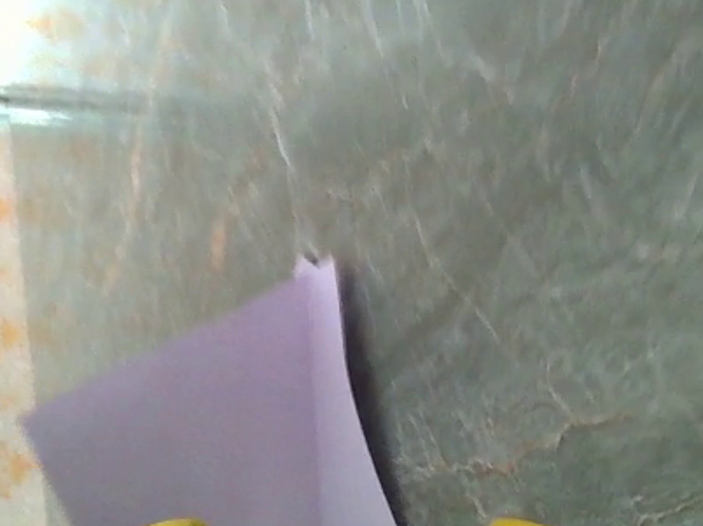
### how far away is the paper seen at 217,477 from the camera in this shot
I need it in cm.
16.3 centimeters

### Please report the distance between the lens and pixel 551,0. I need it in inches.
4.7 inches

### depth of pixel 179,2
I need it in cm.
27.8 centimeters

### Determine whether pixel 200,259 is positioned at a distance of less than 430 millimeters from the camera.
yes

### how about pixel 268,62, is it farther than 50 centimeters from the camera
no

